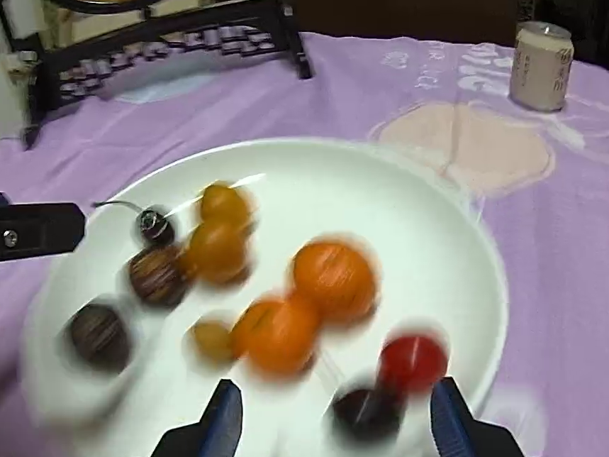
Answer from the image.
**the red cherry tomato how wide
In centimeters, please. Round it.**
3 cm

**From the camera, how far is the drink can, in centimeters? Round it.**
36 cm

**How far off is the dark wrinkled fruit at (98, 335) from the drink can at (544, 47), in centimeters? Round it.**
45 cm

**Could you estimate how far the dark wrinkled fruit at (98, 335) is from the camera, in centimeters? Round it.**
20 cm

